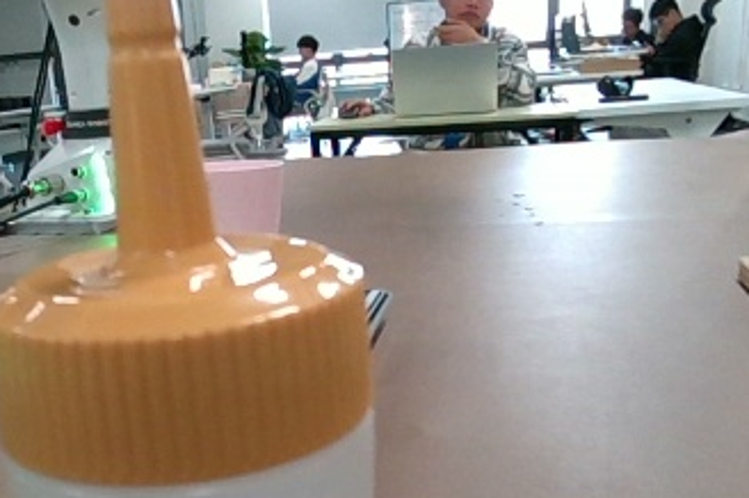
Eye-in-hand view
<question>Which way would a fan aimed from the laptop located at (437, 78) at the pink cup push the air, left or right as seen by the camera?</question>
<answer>left</answer>
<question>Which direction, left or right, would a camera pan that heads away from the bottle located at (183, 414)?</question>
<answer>right</answer>
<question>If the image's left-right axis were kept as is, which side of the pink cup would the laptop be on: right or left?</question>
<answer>right</answer>
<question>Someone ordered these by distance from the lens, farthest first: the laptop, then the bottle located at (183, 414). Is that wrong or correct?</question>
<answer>correct</answer>
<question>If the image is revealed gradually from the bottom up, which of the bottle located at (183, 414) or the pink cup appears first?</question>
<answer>the bottle</answer>
